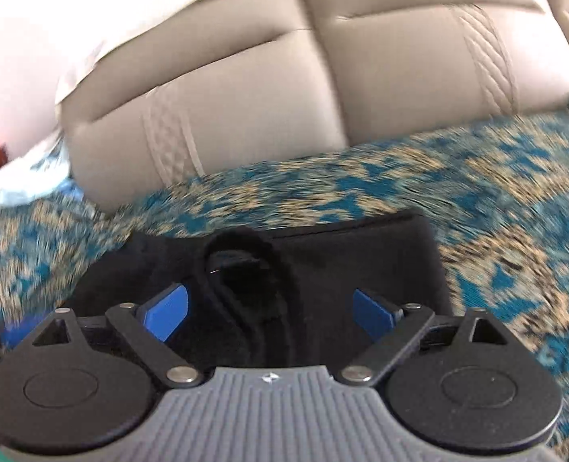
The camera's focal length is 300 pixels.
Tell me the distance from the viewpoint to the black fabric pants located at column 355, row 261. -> 233 millimetres
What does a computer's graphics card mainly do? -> It renders images for the display.
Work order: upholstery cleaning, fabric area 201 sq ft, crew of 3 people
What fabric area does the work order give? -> The work order gives a fabric area of 201 sq ft.
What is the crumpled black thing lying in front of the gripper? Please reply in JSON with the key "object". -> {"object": "a piece of black fabric, possibly a garment"}
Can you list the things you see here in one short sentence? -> I see a black piece of fabric, a patterned cover, padded upholstery and a dark gripper with two jaws.
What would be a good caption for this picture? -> A robotic gripper faces rumpled black fabric on a patterned cover.
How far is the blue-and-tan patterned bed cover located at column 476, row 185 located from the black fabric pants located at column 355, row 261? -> 165 millimetres
